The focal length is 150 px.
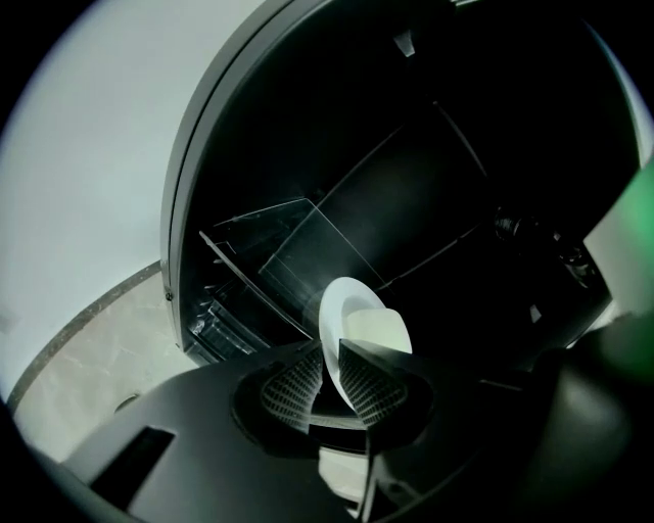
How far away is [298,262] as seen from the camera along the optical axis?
412 mm

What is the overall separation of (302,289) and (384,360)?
1.312 ft

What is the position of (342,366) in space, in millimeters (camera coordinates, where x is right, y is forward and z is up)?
(10, 95, -72)

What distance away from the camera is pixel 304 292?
0.458m

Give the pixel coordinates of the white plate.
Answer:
[333, 315]

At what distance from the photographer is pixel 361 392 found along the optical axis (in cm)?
7.3

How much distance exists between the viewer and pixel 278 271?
44.2cm

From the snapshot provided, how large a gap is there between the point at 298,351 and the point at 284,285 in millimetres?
396

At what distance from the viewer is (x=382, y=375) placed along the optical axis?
59mm

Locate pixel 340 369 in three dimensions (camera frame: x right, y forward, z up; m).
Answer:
(0.009, 0.098, -0.076)

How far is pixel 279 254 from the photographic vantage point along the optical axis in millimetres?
415

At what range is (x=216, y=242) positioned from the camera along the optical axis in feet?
0.304

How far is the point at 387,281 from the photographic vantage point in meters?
0.391
